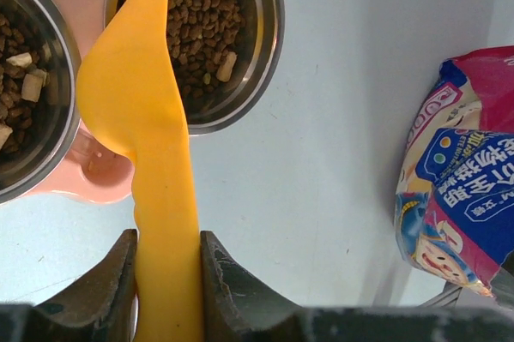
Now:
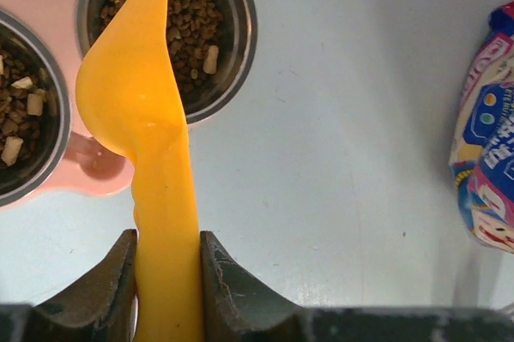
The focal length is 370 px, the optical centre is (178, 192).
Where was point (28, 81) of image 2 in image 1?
[28, 57]
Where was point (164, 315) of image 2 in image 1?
moved
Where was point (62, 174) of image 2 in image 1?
[54, 176]
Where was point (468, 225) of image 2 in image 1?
[407, 250]
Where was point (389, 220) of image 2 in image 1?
[339, 238]
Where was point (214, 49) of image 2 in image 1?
[232, 56]
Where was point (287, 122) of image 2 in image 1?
[274, 138]
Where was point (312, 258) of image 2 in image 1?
[273, 271]
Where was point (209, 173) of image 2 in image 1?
[197, 182]
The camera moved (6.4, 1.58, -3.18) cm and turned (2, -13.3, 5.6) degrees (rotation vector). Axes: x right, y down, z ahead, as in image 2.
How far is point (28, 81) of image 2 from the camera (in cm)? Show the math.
Match in image 1: (28, 57)
Lens distortion: small
With the camera's turn undone = (28, 57) rotated by (-2, 13.3, -5.6) degrees = (111, 90)
Disparity in x = 111 - 28 = 83 px
Pixels from centre = 111 - 178 = -67 px
Depth = (focal length × move right - pixels from centre × move ahead) / disparity = (370 × 6.4 - (-67) × (-3.18)) / 83 = (2368 - 213.06) / 83 = 2154.94 / 83 = 26.0 cm
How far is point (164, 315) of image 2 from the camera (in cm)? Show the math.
Match in image 1: it moved, so can't triangulate
Depth by eye ≈ 11.0 cm
